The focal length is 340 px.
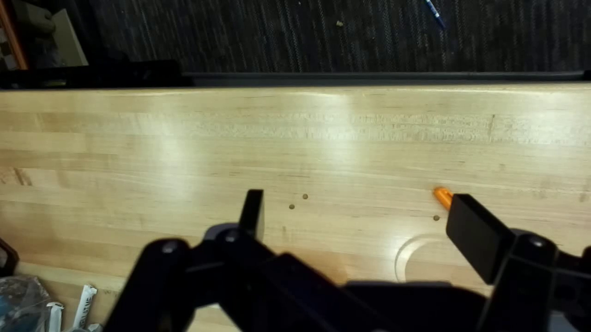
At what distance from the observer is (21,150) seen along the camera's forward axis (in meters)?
0.463

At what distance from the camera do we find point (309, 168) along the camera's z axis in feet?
1.203

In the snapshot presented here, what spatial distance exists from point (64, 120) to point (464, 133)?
0.467 meters

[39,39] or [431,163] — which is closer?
[431,163]

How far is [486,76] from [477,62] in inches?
2.28

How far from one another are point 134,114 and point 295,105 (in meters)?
0.198

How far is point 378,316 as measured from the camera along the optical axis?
7.2cm

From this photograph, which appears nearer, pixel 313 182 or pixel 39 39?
pixel 313 182

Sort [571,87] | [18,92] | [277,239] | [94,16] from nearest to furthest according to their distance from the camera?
[571,87]
[277,239]
[18,92]
[94,16]

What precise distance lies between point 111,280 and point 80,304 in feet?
0.213

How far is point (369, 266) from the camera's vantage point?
0.383m

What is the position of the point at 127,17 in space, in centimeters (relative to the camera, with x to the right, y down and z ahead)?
(-71.0, -62.5, 142.4)

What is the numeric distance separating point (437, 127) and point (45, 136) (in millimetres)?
481

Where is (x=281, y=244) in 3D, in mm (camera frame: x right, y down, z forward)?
(-17, 94, 403)

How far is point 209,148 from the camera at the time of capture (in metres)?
0.390

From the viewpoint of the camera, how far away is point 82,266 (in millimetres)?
495

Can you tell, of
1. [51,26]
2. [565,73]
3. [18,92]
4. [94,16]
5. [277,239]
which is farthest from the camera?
[94,16]

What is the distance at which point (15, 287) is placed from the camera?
0.489m

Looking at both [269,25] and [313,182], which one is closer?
[313,182]

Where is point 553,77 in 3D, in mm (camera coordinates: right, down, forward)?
(853, -295, 1126)

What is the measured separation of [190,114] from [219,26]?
1083 mm

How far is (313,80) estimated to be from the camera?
1.296m

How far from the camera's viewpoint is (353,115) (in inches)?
13.31
